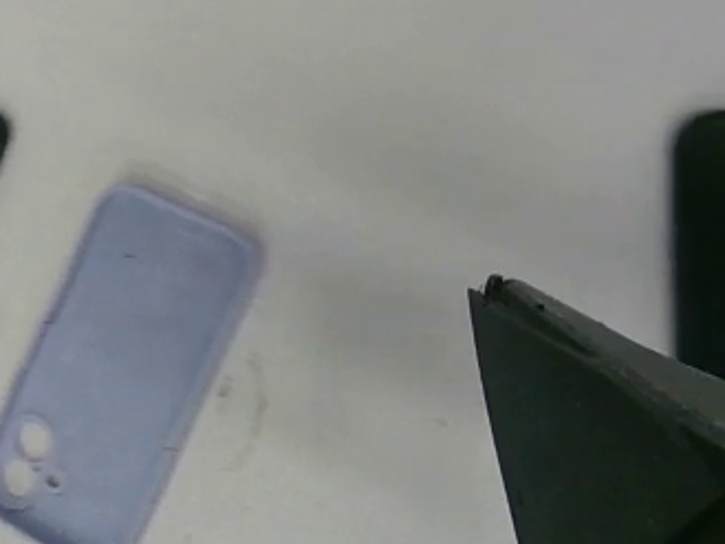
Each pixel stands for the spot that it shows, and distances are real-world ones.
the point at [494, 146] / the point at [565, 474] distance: 23.8cm
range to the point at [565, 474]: 11.6cm
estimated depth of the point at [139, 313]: 35.1cm
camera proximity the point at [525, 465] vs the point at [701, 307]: the point at [525, 465]
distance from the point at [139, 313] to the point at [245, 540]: 9.9cm
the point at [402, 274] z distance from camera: 34.2cm
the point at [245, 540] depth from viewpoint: 34.3cm
